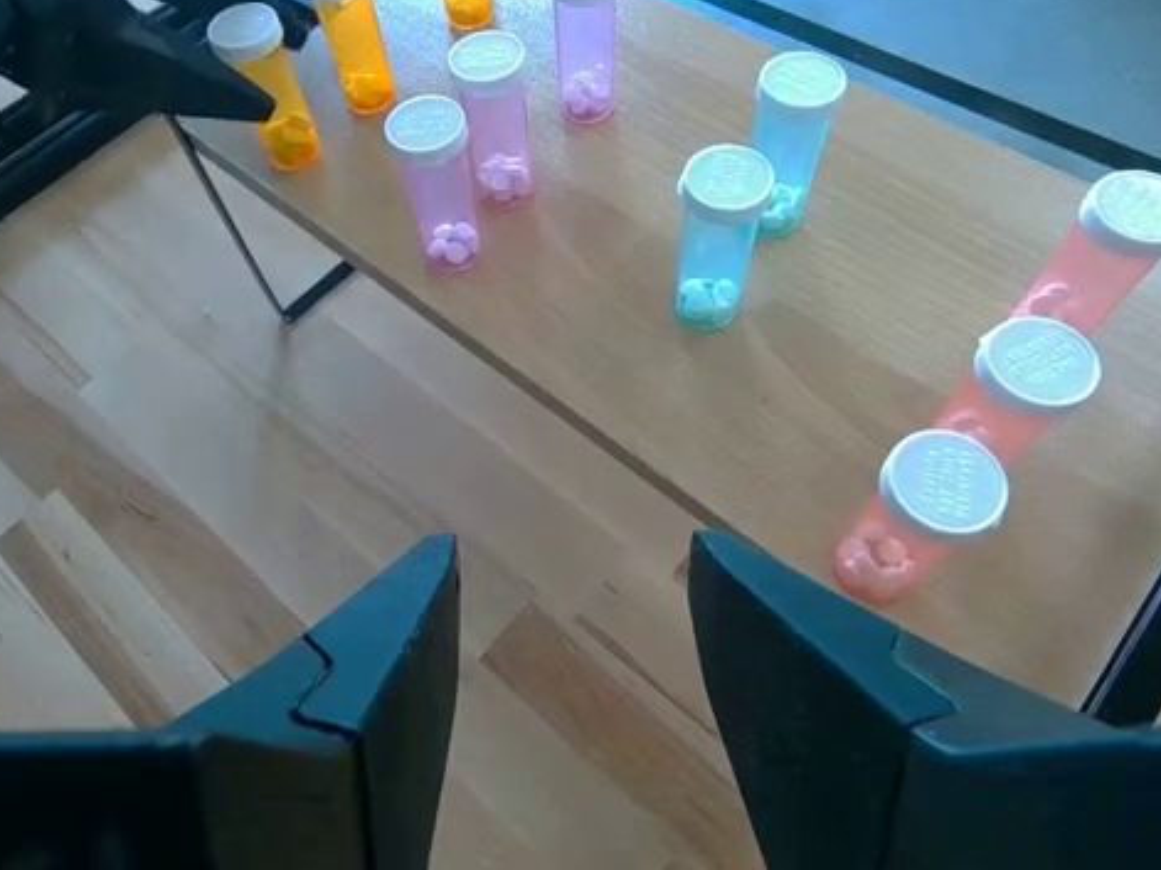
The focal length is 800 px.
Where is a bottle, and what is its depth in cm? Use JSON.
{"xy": [486, 55], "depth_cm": 27.0}
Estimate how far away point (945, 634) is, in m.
0.22
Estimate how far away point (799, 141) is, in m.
0.26
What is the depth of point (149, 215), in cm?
55.1
